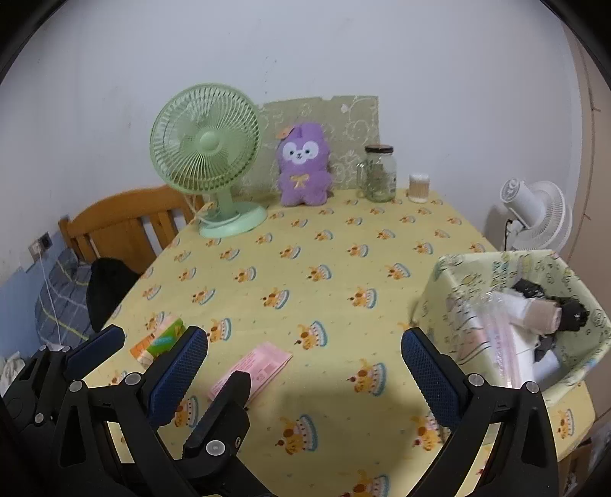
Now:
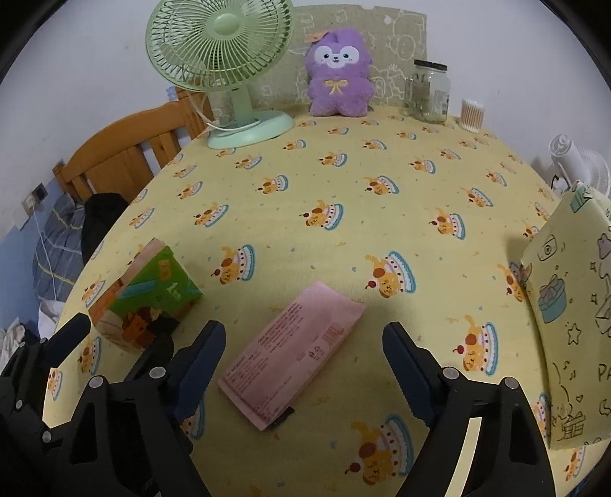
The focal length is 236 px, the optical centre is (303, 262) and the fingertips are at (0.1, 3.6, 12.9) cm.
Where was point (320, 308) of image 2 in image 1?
[265, 355]
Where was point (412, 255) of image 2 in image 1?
[329, 322]
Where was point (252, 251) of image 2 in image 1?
[229, 322]
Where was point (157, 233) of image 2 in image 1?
[165, 306]
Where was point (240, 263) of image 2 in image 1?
[222, 330]
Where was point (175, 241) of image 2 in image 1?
[179, 313]
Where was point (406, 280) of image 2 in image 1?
[321, 338]
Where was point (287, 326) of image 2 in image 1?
[246, 364]
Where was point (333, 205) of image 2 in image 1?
[283, 291]
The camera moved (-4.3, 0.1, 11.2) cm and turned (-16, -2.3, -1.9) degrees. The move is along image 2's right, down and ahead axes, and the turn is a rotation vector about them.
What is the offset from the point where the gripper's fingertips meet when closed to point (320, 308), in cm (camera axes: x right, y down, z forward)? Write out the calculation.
Same point in image 1: (265, 355)
Lens distortion: too large to triangulate
Estimated depth ≈ 13.9 cm
Right of the camera = (x − centre x) × depth ÷ focal length = (320 − 303) × 13.9 ÷ 236 = 1.0 cm
Down from the camera = (y − centre y) × depth ÷ focal length = (308 − 262) × 13.9 ÷ 236 = 2.7 cm
Offset = (right, down, depth) − fingertips = (1.0, 2.7, 13.9) − (0.1, 3.6, 12.9) = (0.9, -0.9, 1.0) cm
Between the fingers? maybe
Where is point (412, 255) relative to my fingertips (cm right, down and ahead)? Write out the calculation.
Same point in image 1: (329, 322)
Lens distortion: too large to triangulate
Estimated depth ≈ 16.6 cm
Right of the camera ≈ 8.3 cm
Down from the camera ≈ -0.5 cm
Offset = (right, down, depth) − fingertips = (8.3, -0.5, 16.6) − (0.1, 3.6, 12.9) = (8.2, -4.1, 3.7) cm
Between the fingers? no
